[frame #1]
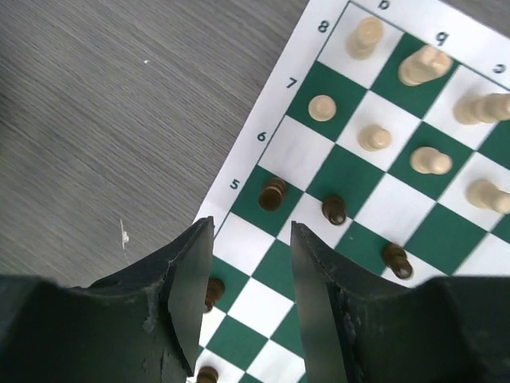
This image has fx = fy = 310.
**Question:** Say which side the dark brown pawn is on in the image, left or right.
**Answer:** Right.

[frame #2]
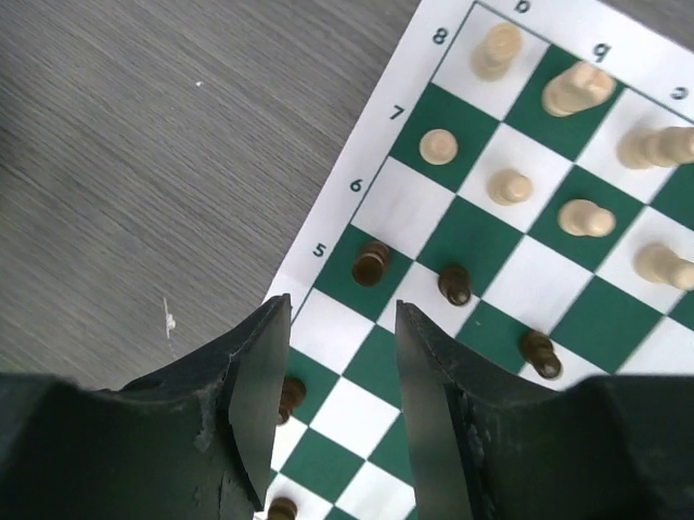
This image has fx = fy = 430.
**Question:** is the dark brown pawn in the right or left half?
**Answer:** Right.

